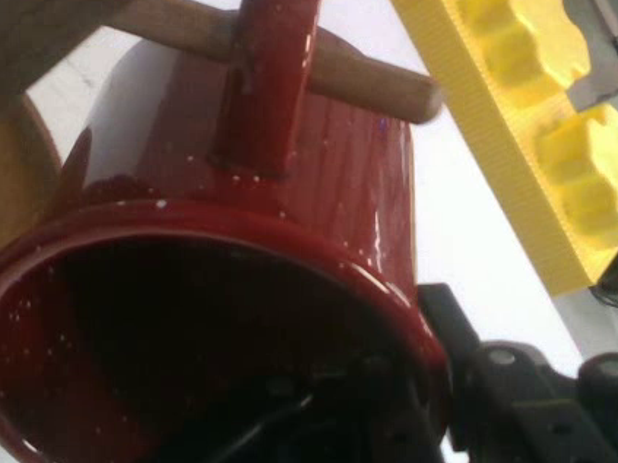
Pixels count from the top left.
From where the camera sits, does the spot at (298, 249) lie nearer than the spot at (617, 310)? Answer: yep
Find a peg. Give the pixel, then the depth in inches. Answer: (371, 83), 6 inches
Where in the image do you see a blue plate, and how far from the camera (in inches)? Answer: I can't tell, because I don't see any blue plate.
